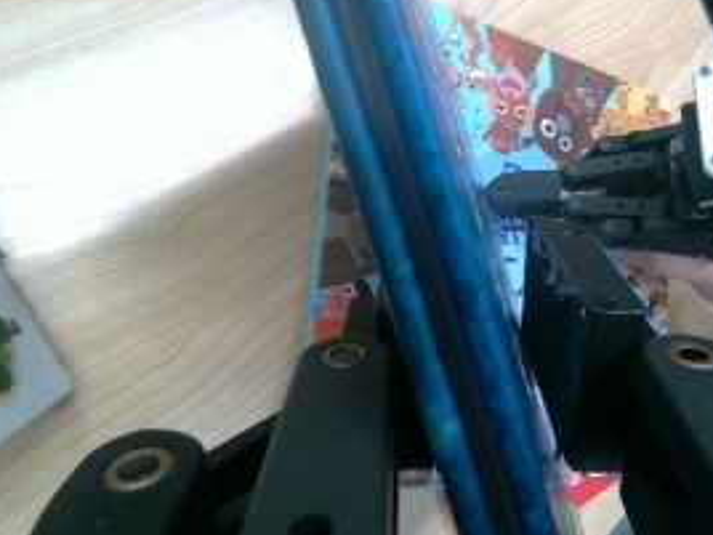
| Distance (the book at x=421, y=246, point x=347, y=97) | 1.9 cm |
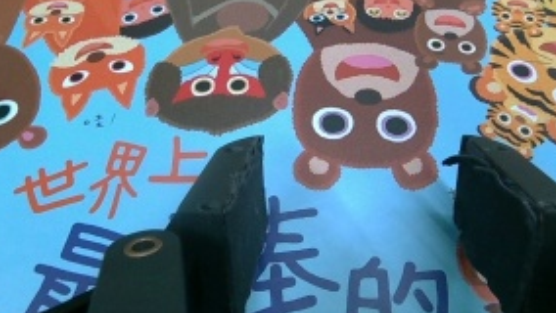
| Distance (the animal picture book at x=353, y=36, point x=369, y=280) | 8.0 cm |
